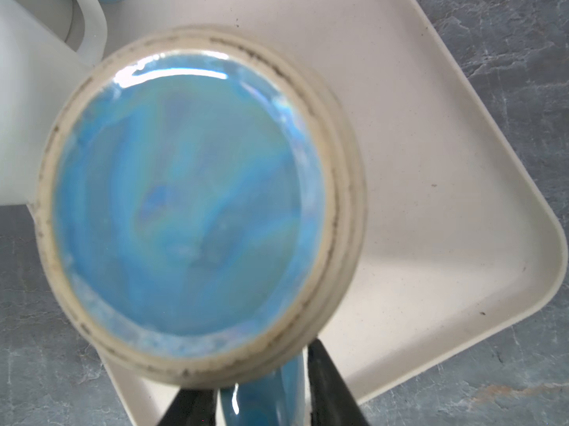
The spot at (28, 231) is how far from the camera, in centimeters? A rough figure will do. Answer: 18 centimeters from the camera.
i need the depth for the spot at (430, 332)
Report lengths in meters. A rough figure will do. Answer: I'd say 0.17 meters.
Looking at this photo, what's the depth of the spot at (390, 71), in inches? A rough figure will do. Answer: I'd say 7 inches.
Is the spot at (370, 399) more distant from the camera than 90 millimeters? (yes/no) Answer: Yes.
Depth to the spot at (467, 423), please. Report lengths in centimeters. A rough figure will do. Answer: Roughly 17 centimeters.
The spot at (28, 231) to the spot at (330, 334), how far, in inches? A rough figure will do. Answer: Looks like 9 inches.
